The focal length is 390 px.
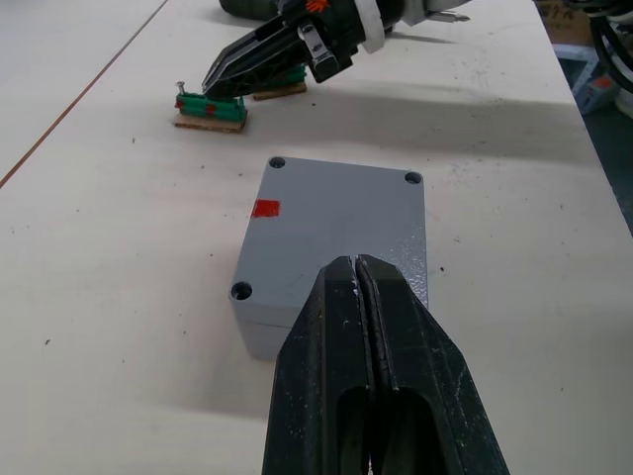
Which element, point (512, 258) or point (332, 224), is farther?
point (512, 258)

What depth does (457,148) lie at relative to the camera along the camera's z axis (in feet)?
0.910

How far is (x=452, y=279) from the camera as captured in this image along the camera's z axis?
20.8cm

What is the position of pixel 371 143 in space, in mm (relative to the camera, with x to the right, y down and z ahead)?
(39, -64, 274)

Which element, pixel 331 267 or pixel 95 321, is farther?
pixel 95 321

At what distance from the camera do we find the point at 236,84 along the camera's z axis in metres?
0.260

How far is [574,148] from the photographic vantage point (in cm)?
28.6

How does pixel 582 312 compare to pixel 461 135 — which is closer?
pixel 582 312

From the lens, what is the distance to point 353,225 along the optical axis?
157mm

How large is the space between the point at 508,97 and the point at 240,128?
22.3cm

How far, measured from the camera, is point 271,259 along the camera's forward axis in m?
0.146

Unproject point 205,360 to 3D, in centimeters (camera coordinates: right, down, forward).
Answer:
(-5.0, 5.7, 17.6)

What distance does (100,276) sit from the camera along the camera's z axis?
0.200m

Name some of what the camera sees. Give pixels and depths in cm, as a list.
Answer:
- lid (336, 223): 15.8 cm

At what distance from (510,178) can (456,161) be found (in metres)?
0.037

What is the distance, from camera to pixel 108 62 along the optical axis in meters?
0.321

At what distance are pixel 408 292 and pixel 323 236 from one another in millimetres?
82

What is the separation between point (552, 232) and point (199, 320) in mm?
209
